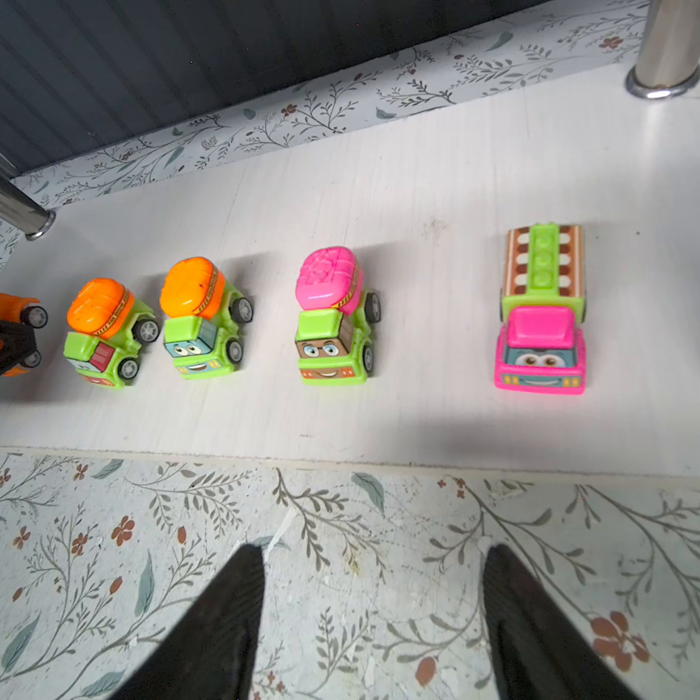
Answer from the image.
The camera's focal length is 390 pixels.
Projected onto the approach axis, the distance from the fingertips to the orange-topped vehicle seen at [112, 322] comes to 5.0 inches.
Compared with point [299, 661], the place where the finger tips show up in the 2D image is higher.
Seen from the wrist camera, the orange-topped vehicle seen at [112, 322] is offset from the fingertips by 5.3 inches left.
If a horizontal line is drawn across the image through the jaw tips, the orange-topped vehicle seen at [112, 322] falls above it.
